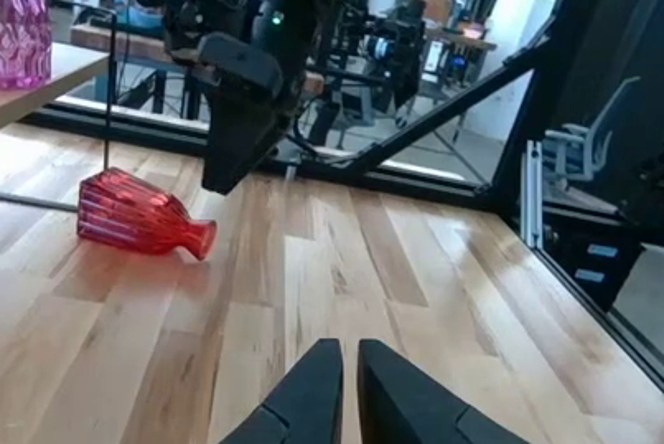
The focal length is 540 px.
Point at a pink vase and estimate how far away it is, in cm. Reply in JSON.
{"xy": [15, 35], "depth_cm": 28.1}
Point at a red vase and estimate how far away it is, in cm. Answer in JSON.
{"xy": [132, 215], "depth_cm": 44.6}
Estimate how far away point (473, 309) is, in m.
0.496
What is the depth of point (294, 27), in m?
0.393
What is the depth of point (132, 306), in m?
0.387
